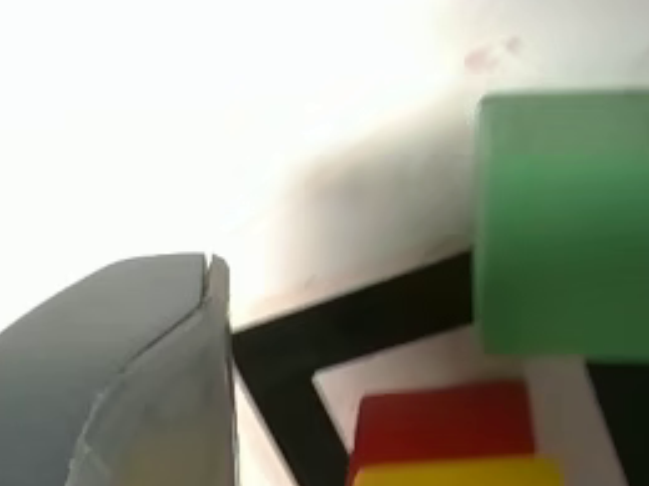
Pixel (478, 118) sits 20.6cm from the camera.
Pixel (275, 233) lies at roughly 22.8cm from the camera.
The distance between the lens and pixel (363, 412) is 23.8cm.
